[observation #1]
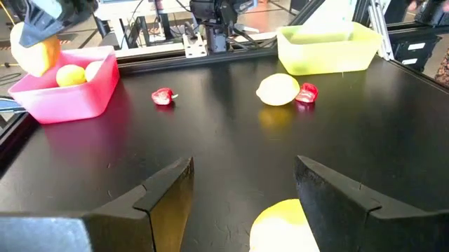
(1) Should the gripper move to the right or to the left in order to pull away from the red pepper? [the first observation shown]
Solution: right
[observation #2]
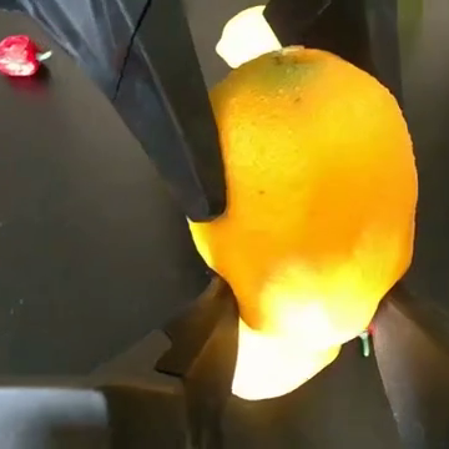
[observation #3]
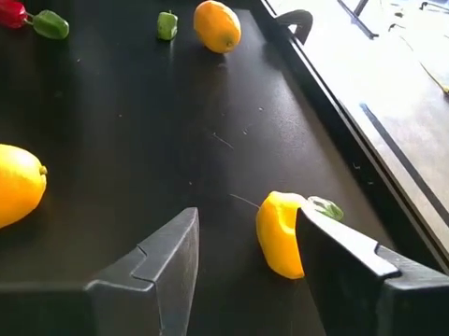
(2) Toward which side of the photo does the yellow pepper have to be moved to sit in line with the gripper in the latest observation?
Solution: left
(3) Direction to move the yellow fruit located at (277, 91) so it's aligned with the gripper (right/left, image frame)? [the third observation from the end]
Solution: left
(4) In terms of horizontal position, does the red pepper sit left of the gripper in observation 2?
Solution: yes
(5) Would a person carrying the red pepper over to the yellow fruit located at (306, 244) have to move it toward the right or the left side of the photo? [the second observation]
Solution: right
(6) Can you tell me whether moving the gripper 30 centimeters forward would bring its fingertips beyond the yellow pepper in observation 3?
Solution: yes
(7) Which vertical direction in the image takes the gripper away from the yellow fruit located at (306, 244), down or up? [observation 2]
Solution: down
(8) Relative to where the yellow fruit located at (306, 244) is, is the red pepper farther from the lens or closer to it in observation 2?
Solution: farther
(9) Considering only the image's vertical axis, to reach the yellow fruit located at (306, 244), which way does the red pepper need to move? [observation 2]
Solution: down
